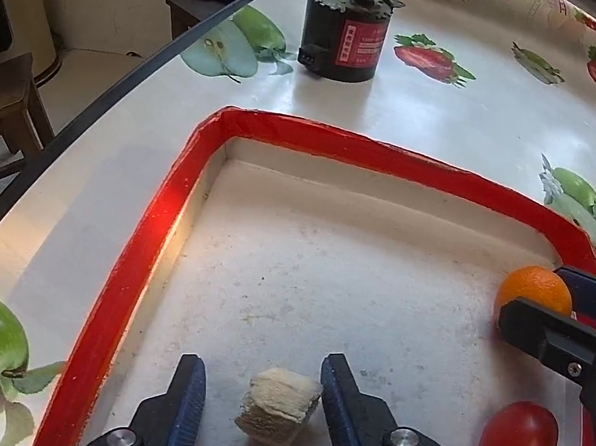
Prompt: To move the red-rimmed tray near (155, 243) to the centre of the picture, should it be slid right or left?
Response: right

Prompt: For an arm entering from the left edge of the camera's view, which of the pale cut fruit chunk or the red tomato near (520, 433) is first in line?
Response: the pale cut fruit chunk

